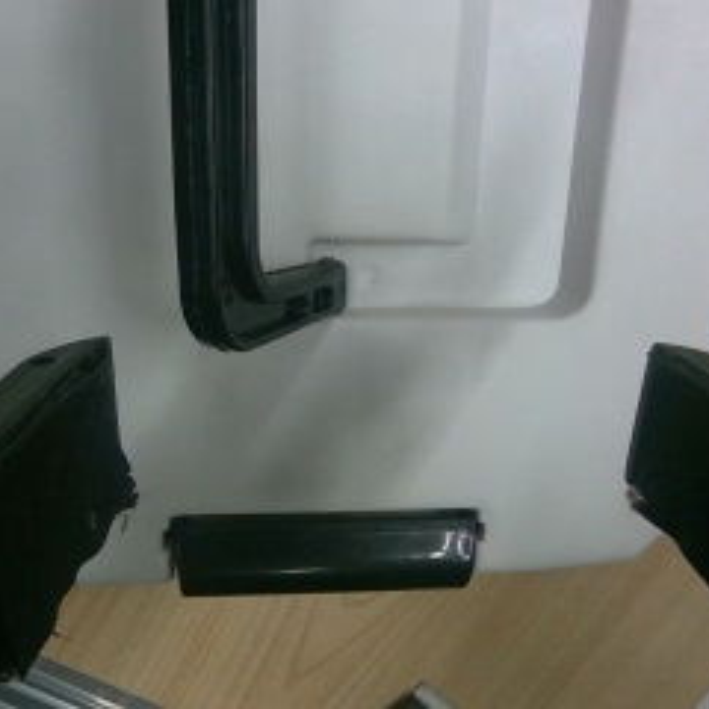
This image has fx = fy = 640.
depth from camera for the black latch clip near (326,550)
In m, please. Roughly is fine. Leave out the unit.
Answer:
0.14
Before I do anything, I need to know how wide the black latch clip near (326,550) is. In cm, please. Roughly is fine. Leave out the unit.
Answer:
2
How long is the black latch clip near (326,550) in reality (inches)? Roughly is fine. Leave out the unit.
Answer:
3
